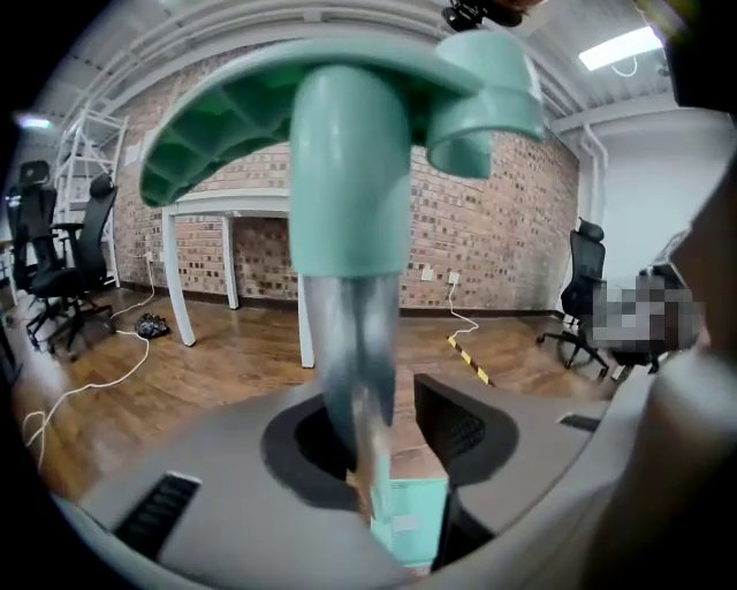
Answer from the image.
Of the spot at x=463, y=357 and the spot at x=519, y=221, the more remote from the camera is the spot at x=519, y=221.
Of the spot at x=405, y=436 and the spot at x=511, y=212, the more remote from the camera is the spot at x=511, y=212.
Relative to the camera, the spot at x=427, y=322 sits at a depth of 135.7 cm.
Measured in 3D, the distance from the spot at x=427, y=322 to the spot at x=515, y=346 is 71.0 cm.
